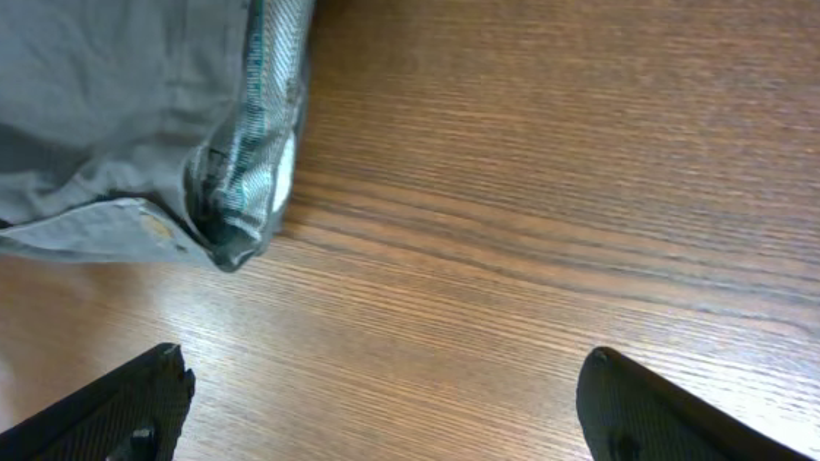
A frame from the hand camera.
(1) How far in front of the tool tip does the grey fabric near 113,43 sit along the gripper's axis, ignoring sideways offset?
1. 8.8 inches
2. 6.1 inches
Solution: 2
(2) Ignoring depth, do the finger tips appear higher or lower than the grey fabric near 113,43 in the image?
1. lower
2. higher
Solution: 1
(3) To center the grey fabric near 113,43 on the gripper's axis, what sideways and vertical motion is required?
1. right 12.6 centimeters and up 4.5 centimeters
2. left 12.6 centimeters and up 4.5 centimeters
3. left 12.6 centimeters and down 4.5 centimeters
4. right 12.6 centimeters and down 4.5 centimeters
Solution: 2
